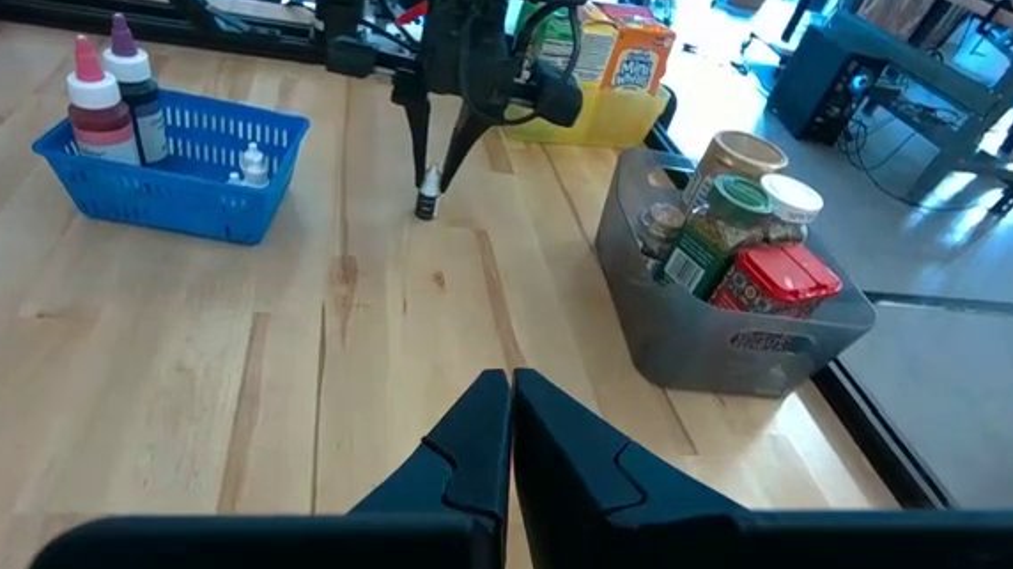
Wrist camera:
(1) Verify: width of the small bottle at column 98, row 110 > 6 centimeters?
Solution: No.
